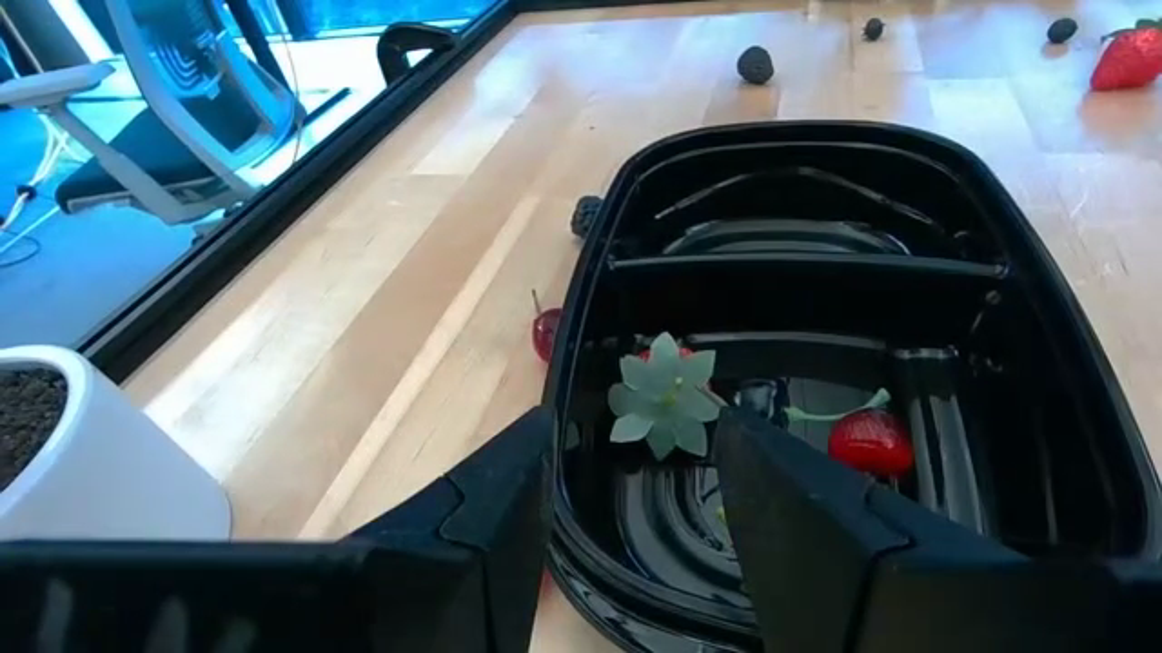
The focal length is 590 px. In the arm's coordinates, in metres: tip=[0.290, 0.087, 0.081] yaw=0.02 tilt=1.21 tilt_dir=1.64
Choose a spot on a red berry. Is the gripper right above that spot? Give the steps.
Red berry: at (868, 445)
Going straight down, the gripper lands at: (664, 629)
Offset right in the image ≈ 0.069 m
Offset up in the image ≈ 0.046 m
Image right, in the arm's axes = (cos(yaw), sin(yaw)) = (cos(0.02), sin(0.02)) = (1.000, 0.020)
Image up, in the arm's axes = (-sin(yaw), cos(yaw)) = (-0.020, 1.000)
Move = offset right × image right + offset up × image up = 0.069 × (1.000, 0.020) + 0.046 × (-0.020, 1.000) = (0.068, 0.047) m
New position = tip + move = (0.290, 0.087) + (0.068, 0.047) = (0.358, 0.134) m
Length of the move = √(0.068² + 0.047²) = 0.083 m
Lined up (within 0.02 m)? 0.083 ≥ 0.02, so no
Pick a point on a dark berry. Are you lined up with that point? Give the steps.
Dark berry: at (756, 66)
Going straight down, the gripper lands at: (664, 629)
Offset right in the image ≈ 0.102 m
Offset up in the image ≈ 0.369 m
Image right, in the arm's axes = (cos(yaw), sin(yaw)) = (cos(0.02), sin(0.02)) = (1.000, 0.020)
Image up, in the arm's axes = (-sin(yaw), cos(yaw)) = (-0.020, 1.000)
Move = offset right × image right + offset up × image up = 0.102 × (1.000, 0.020) + 0.369 × (-0.020, 1.000) = (0.095, 0.371) m
New position = tip + move = (0.290, 0.087) + (0.095, 0.371) = (0.385, 0.458) m
Length of the move = √(0.095² + 0.371²) = 0.383 m
Lined up (within 0.02 m)? 0.383 ≥ 0.02, so no
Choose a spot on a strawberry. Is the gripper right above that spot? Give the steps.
Strawberry: at (1128, 69)
Going straight down, the gripper lands at: (664, 629)
Offset right in the image ≈ 0.298 m
Offset up in the image ≈ 0.288 m
Image right, in the arm's axes = (cos(yaw), sin(yaw)) = (cos(0.02), sin(0.02)) = (1.000, 0.020)
Image up, in the arm's axes = (-sin(yaw), cos(yaw)) = (-0.020, 1.000)
Move = offset right × image right + offset up × image up = 0.298 × (1.000, 0.020) + 0.288 × (-0.020, 1.000) = (0.292, 0.294) m
New position = tip + move = (0.290, 0.087) + (0.292, 0.294) = (0.582, 0.381) m
Length of the move = √(0.292² + 0.294²) = 0.414 m
Lined up (within 0.02 m)? 0.414 ≥ 0.02, so no
